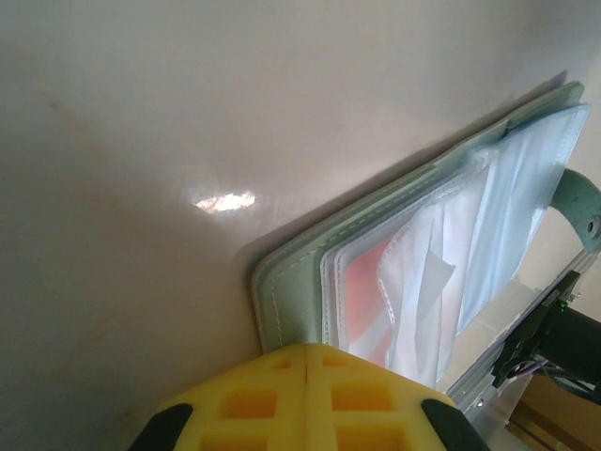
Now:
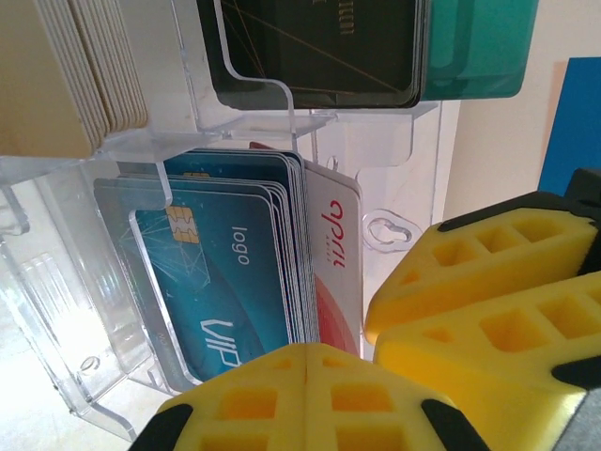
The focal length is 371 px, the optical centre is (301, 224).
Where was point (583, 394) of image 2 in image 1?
out of view
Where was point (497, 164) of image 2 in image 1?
out of view
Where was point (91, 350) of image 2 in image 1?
out of view
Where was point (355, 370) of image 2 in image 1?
on the gripper
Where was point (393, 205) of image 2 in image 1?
out of view
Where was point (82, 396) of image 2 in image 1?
out of view
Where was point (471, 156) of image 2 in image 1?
out of view
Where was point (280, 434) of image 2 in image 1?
on the gripper
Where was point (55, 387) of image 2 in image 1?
out of view
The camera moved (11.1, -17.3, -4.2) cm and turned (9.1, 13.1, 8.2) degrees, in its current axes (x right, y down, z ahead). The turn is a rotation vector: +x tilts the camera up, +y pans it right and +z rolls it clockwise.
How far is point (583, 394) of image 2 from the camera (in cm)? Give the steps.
Same point in image 1: out of view, so can't triangulate
Estimated depth ≈ 6.6 cm
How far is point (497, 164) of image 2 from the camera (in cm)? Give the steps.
Same point in image 1: out of view, so can't triangulate
Estimated depth ≈ 59.4 cm
